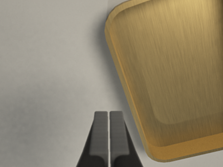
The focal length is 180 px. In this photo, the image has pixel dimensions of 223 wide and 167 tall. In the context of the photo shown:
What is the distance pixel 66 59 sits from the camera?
6.87 inches

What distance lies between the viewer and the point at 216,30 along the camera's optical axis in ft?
0.522

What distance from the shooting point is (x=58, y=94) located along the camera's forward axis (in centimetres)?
19.2

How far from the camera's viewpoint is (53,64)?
177 mm

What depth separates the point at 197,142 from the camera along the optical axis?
208mm

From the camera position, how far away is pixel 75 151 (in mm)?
226

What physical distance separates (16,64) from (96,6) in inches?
3.77

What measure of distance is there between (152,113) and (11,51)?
0.505 feet

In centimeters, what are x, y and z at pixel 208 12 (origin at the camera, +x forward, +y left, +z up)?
(15.3, -8.2, 6.0)

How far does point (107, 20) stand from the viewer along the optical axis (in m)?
0.138

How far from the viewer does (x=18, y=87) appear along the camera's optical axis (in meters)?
0.188

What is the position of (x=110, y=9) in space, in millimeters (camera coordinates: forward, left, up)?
(155, 1, 64)

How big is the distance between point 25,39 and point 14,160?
6.21 inches
